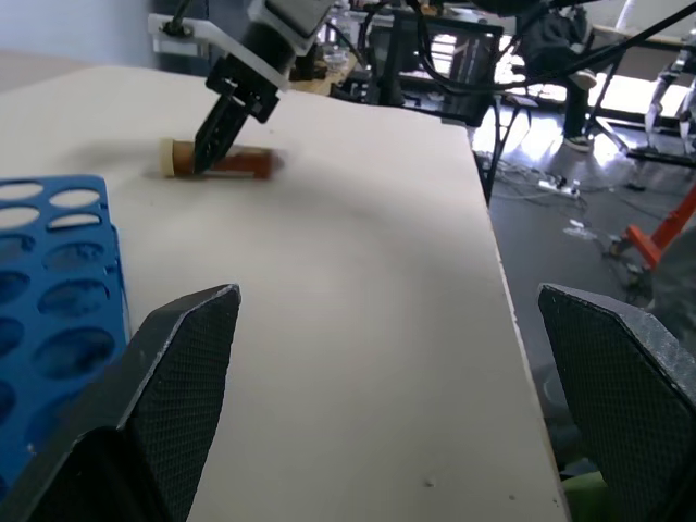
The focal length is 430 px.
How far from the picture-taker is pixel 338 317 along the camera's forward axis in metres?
0.262

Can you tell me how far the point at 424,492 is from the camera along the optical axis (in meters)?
0.177

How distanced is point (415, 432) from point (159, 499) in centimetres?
15.8

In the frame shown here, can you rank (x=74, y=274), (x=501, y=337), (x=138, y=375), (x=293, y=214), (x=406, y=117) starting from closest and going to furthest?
1. (x=138, y=375)
2. (x=74, y=274)
3. (x=501, y=337)
4. (x=293, y=214)
5. (x=406, y=117)

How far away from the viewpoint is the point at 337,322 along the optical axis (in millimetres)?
258

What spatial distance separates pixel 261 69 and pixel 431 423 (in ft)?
1.009

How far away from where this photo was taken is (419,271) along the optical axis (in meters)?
0.313

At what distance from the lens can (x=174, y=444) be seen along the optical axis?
0.067 meters

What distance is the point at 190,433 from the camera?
0.238ft

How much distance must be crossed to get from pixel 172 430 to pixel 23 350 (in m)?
0.135

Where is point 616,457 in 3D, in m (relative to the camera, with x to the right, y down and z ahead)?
(0.046, 0.033, 0.072)

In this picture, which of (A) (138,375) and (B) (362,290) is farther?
(B) (362,290)

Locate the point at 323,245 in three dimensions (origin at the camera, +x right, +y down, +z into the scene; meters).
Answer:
(-0.019, -0.013, 0.327)

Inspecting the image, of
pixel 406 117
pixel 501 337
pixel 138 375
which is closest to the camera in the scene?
pixel 138 375

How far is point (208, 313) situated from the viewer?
0.083m

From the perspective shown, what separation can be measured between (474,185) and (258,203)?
0.238 m

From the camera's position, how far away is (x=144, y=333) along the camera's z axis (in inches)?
2.80

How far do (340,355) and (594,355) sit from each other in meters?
0.168

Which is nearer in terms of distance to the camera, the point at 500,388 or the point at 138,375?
the point at 138,375

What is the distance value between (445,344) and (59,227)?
0.229 meters

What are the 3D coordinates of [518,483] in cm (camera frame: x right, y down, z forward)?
(7.4, 9.7, 18.5)

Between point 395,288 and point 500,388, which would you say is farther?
point 395,288

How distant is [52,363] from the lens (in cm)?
16.1
